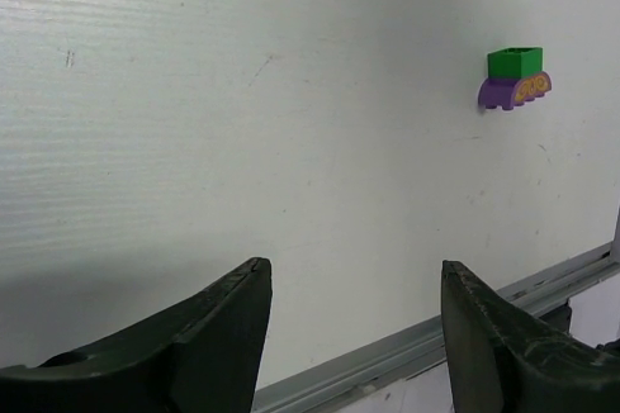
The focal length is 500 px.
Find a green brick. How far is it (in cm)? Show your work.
Position in the image: (515, 63)
Endpoints: (488, 63), (542, 63)
Size in the image = 542 − 488 = 54 px
Actual size ≈ 4.3 cm
Distance from the camera = focal length × actual size / size in the image = 500 × 4.3 / 54 = 39.8 cm
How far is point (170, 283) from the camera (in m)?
0.266
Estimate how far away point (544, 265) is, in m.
0.564
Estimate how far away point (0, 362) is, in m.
0.220
